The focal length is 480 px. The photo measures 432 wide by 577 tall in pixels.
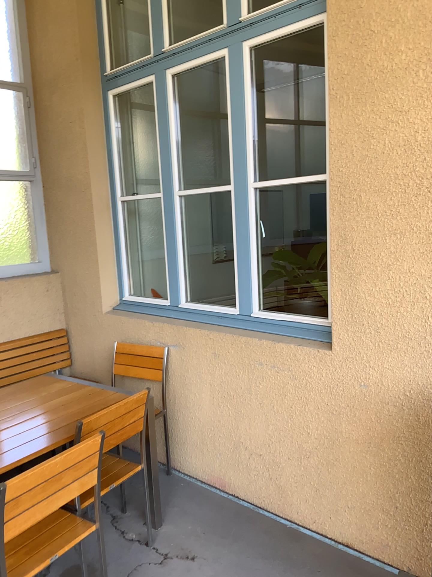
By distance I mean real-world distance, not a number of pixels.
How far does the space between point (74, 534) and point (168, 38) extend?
2699mm

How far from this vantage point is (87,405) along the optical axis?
2.42m

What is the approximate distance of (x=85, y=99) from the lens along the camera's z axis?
133 inches

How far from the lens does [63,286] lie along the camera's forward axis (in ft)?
12.8

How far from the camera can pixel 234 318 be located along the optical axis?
2.82 m

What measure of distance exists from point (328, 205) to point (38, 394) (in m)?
1.86

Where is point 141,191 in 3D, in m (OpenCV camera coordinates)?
(-0.61, -0.75, 3.97)

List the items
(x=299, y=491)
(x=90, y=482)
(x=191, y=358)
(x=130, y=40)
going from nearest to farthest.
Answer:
1. (x=90, y=482)
2. (x=299, y=491)
3. (x=191, y=358)
4. (x=130, y=40)

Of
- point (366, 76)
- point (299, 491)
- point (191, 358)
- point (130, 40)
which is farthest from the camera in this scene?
point (130, 40)

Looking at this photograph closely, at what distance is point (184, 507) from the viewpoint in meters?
2.77

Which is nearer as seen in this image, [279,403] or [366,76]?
[366,76]

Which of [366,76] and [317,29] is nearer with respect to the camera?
[366,76]

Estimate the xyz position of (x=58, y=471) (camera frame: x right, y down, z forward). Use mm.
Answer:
(-556, 670, 1705)

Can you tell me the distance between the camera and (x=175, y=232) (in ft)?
10.1

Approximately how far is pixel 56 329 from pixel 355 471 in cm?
259

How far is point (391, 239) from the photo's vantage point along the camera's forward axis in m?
2.02

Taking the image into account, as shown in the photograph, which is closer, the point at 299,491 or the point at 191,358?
the point at 299,491

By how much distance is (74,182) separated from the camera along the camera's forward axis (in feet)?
11.7

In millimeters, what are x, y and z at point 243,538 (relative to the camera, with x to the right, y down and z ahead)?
(144, 1319, 2473)

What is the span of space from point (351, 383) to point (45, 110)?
120 inches

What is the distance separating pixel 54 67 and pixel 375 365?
3.09m

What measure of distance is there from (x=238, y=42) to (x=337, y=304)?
1.50 m

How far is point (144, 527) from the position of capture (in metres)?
2.57
